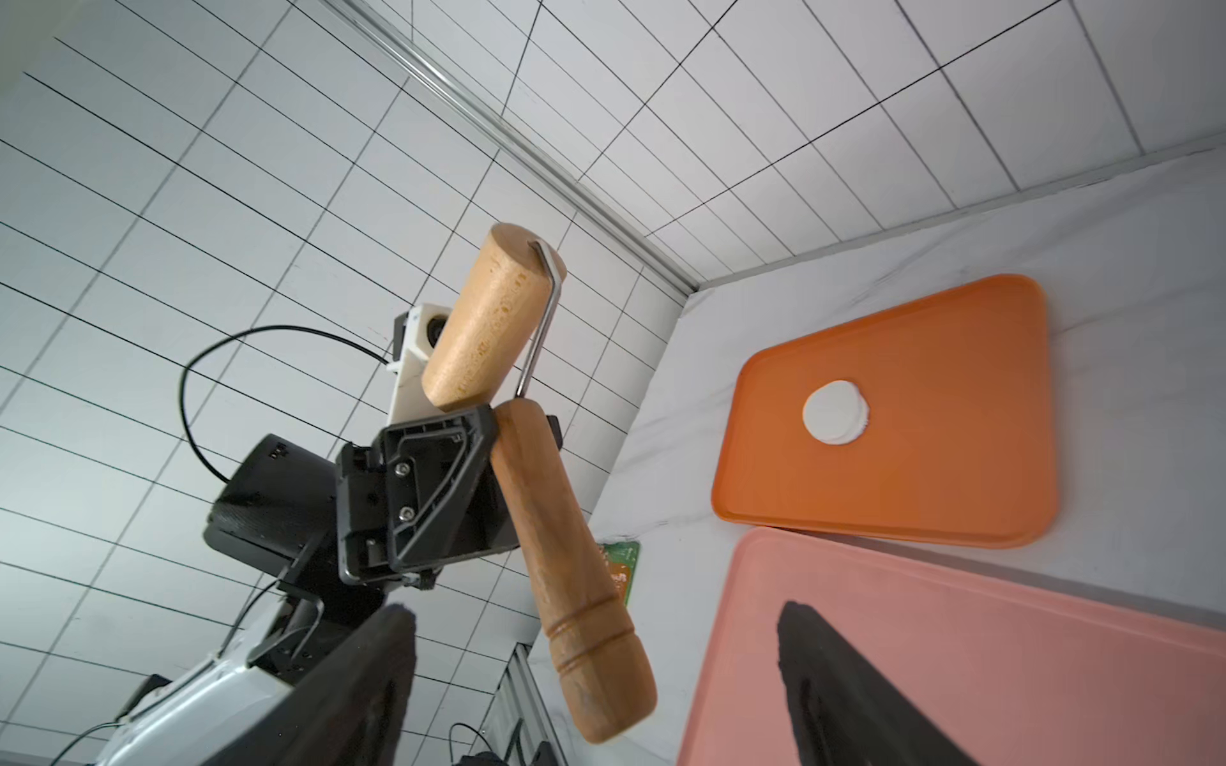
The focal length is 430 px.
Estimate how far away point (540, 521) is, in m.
0.150
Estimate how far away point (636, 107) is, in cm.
59.5
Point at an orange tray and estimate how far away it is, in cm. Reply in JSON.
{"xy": [947, 472], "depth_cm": 34.9}
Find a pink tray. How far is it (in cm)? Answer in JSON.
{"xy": [1044, 676], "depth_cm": 25.5}
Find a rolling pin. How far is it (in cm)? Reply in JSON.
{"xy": [470, 373], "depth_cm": 18.0}
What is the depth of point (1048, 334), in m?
0.336
